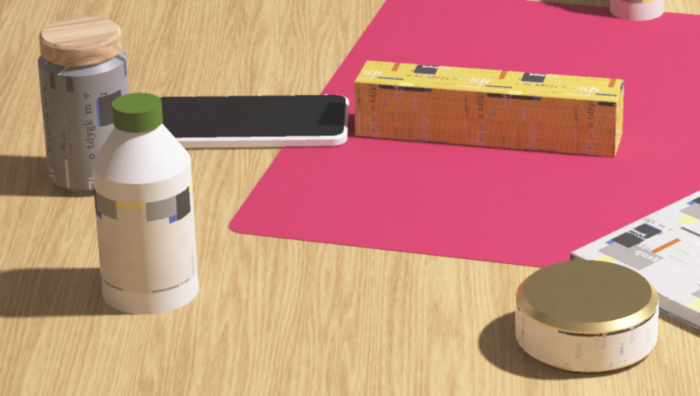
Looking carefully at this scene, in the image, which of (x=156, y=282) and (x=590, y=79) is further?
(x=590, y=79)

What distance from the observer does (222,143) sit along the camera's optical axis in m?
1.67

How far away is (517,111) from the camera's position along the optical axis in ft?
5.38

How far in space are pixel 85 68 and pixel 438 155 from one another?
0.26 meters

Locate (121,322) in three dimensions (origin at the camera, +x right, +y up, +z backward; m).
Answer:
(-0.141, -0.077, -1.453)

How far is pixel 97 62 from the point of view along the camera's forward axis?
1.57 metres

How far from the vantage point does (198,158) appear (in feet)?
5.43

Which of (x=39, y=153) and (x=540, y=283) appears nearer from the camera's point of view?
(x=540, y=283)

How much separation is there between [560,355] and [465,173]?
271mm

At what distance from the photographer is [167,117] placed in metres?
1.70

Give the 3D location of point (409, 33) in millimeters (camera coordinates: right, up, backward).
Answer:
(46, 129, -1845)

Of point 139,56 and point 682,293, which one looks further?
point 139,56

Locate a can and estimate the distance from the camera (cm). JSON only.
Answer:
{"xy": [587, 316], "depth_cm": 137.6}

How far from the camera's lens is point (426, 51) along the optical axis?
1812 mm

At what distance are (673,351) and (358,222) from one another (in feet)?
0.84

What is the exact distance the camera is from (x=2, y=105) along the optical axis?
1.75 metres

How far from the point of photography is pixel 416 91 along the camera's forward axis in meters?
1.65

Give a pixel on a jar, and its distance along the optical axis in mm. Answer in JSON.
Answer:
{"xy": [79, 94], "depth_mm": 1571}

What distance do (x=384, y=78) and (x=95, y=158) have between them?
291 millimetres
